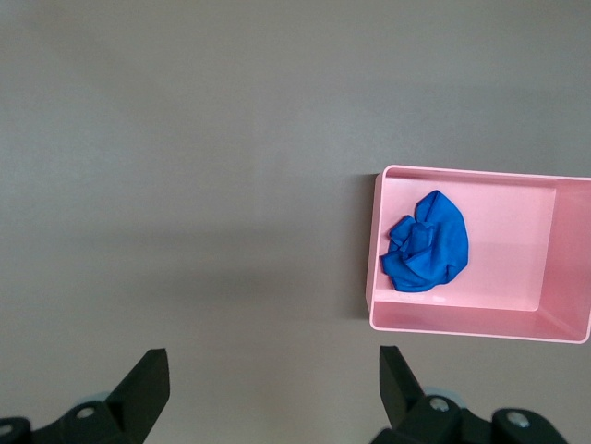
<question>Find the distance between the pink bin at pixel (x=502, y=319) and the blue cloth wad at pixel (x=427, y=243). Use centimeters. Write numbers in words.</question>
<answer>eighteen centimetres</answer>
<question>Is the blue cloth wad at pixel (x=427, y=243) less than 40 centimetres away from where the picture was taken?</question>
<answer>no</answer>
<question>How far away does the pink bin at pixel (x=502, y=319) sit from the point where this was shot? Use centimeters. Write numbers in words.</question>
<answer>fifty-eight centimetres</answer>
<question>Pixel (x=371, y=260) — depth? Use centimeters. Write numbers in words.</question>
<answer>fifty-nine centimetres</answer>
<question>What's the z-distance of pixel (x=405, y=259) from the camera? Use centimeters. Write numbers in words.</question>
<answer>fifty-eight centimetres</answer>
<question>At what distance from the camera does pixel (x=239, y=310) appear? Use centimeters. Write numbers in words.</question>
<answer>sixty-four centimetres</answer>
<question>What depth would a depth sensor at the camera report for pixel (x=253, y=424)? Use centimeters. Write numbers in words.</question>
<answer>sixty-seven centimetres</answer>
